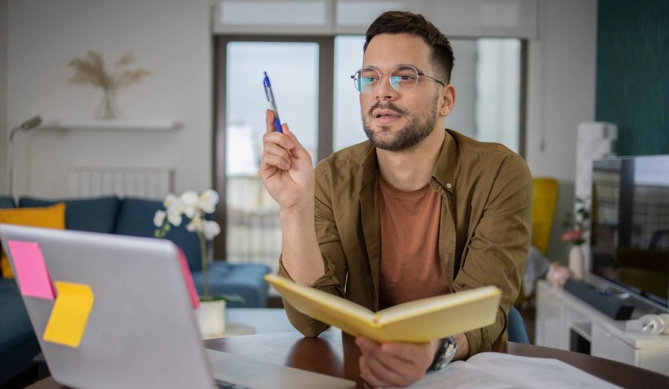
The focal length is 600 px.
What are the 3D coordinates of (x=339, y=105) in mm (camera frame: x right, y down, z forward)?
(43, -718, 4848)

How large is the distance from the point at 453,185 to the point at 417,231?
0.46ft

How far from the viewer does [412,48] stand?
1.37m

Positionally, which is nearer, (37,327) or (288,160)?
(37,327)

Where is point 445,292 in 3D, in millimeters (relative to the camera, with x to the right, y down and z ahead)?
(256, 226, 1383)

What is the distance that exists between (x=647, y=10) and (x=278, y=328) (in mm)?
3016

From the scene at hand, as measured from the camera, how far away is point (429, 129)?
4.67ft

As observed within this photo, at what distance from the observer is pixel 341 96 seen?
4.85 meters

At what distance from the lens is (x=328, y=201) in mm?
1433

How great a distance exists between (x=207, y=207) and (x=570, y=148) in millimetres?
3584

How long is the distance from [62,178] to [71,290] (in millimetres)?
4490

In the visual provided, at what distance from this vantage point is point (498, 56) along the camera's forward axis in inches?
192

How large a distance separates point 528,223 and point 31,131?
14.6 feet

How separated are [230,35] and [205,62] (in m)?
0.32

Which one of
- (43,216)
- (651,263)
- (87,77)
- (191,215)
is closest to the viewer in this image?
(191,215)

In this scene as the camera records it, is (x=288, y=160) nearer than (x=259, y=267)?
Yes

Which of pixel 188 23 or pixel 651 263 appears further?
pixel 188 23

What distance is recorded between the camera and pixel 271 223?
16.1 feet

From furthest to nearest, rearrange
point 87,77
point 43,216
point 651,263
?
point 87,77
point 43,216
point 651,263

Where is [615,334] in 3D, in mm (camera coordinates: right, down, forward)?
(1090, 542, 2328)

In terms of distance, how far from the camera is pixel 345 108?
4848 mm

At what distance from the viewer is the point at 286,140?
3.41ft

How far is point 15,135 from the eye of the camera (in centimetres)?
467
